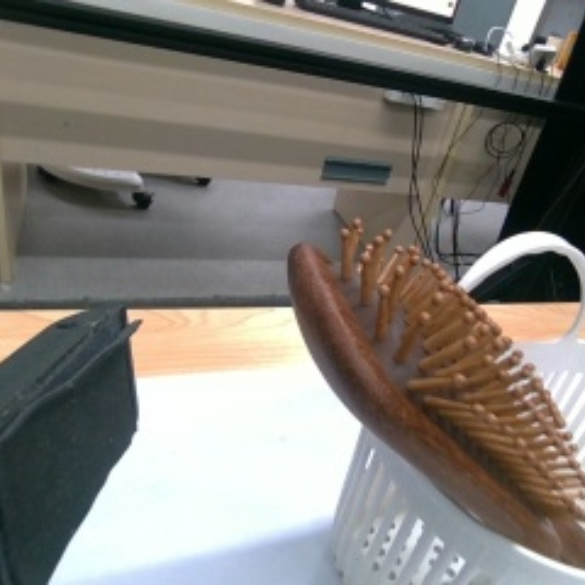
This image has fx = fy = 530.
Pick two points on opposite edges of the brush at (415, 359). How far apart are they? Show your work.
True size ≈ 12.2 cm
Edges: (300, 244), (579, 523)
Size in the image = √((579 - 300)² + (523 - 244)²) = 395 px
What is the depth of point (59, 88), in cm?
112.6
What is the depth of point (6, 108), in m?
1.11
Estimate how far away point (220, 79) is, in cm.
121.7
